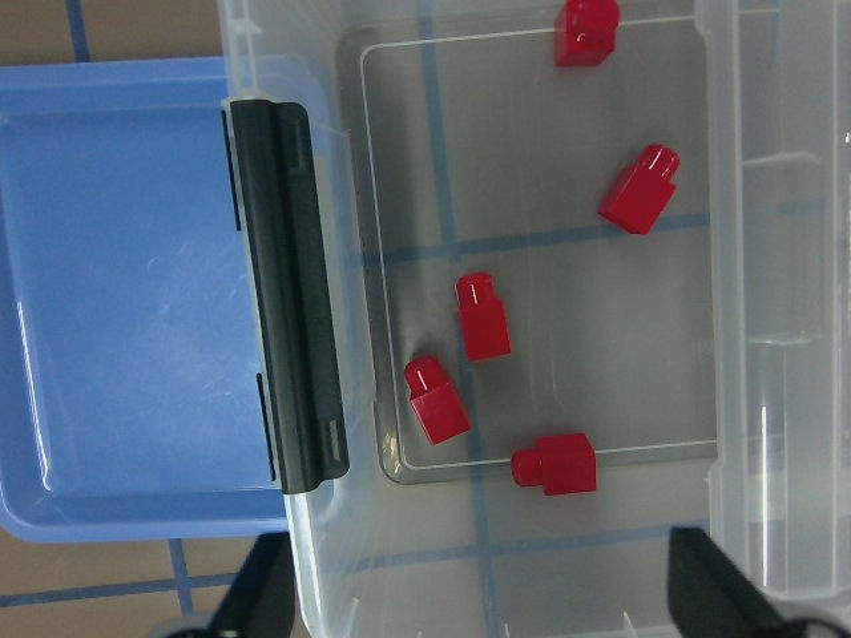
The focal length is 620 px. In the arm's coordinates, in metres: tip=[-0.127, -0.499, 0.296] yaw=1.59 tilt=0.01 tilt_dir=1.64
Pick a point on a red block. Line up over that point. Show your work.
Red block: pixel (640, 196)
Spot straight below the gripper: (444, 354)
Gap right in the image ≈ 0.128 m
Gap up in the image ≈ 0.109 m
Image right, in the arm's axes = (cos(yaw), sin(yaw)) = (cos(1.59), sin(1.59)) = (-0.019, 1.000)
Image up, in the arm's axes = (-sin(yaw), cos(yaw)) = (-1.000, -0.019)
Move = gap right × image right + gap up × image up = 0.128 × (-0.019, 1.000) + 0.109 × (-1.000, -0.019) = (-0.111, 0.126) m
Target = tip + move = (-0.127, -0.499) + (-0.111, 0.126) = (-0.238, -0.373) m
Length of the move = √((-0.111)² + 0.126²) = 0.168 m
Lined up before the move (within 0.02 m)? 0.168 ≥ 0.02, so no
